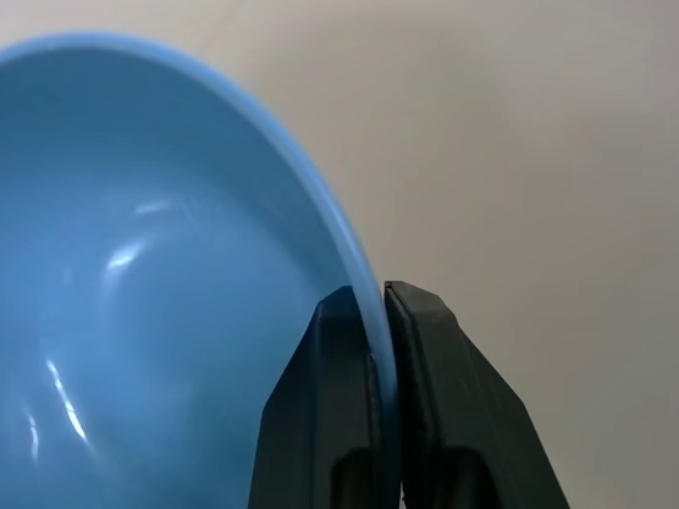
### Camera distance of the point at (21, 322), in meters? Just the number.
0.137

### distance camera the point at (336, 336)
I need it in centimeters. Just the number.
6.9

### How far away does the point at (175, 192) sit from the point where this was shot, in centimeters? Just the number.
12.1

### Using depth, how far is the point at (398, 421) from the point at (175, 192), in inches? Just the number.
3.3

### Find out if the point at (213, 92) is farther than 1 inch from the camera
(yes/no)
Yes.

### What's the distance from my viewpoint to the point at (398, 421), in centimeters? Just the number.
6.8

